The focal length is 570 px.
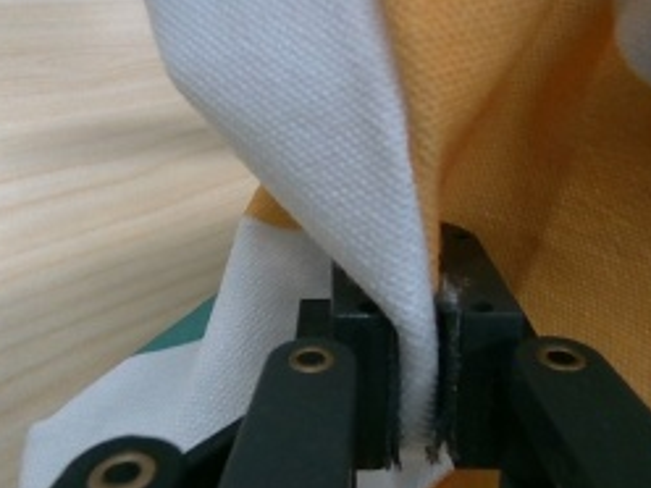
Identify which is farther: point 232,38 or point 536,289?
point 536,289

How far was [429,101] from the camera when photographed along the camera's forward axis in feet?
0.25

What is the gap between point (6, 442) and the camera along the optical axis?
0.13 metres

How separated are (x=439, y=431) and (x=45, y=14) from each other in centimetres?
26.1

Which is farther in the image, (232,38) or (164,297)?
(164,297)

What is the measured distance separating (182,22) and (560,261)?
8.4cm

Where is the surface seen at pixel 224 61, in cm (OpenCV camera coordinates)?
(-1.3, -2.4, 7.6)

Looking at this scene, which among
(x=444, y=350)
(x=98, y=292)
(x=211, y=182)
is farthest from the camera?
(x=211, y=182)

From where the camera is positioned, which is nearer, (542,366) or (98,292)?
(542,366)

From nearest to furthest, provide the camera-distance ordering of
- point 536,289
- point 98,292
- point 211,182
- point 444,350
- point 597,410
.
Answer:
point 597,410
point 444,350
point 536,289
point 98,292
point 211,182

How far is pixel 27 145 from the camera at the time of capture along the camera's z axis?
0.20 m

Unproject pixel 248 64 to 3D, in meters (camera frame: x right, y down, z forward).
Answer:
(-0.010, -0.024, 0.076)

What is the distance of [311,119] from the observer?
0.08 metres

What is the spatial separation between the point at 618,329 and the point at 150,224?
14.1 cm

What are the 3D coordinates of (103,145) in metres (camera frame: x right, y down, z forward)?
(-0.080, -0.036, 0.209)

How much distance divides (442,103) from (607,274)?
0.06 meters

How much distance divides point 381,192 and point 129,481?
0.150ft

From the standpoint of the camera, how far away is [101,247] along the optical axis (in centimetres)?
17.6

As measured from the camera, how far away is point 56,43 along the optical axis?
0.25m

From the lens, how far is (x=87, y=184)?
193mm

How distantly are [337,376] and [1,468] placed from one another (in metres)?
0.10

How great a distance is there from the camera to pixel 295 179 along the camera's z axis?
80 millimetres

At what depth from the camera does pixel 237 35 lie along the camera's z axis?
0.07m
